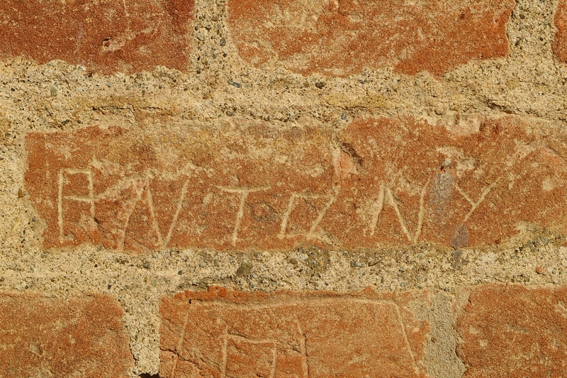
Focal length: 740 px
Operator: What distance separates the orange-red brick block located at (291, 334) from the camera?
Robot: ~11.9 in
